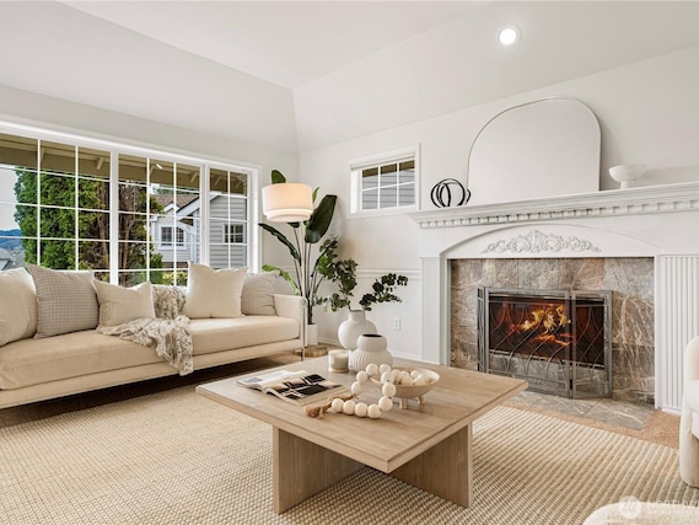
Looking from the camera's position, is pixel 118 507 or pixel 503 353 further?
pixel 503 353

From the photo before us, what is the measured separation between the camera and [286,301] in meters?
4.17

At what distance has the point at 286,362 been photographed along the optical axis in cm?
417

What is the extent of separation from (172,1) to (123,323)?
2.36 meters

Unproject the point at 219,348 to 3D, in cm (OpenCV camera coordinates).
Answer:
(-103, 68, 335)

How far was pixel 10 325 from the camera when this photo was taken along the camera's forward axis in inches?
105

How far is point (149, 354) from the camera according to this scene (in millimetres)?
2971

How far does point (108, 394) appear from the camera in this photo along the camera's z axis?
10.4 feet

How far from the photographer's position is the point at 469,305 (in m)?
3.87

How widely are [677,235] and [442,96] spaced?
2.13 metres

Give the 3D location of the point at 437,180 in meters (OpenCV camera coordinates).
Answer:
(0.84, -0.79, 4.12)

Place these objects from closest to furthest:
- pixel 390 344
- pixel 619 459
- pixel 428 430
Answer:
pixel 428 430 < pixel 619 459 < pixel 390 344

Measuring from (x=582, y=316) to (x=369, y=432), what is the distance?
8.07 ft

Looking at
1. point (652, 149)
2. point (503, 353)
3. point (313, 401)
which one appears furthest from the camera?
point (503, 353)

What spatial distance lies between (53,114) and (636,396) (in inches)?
195

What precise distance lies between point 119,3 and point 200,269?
2165 millimetres

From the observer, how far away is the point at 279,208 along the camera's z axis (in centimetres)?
276

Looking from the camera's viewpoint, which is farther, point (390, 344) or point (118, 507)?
point (390, 344)

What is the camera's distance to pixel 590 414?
2811 mm

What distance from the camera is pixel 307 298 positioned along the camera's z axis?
5.03 meters

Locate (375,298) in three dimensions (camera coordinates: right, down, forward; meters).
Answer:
(0.25, 0.35, 4.20)

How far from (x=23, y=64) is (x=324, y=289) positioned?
11.3ft

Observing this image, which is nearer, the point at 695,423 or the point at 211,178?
the point at 695,423
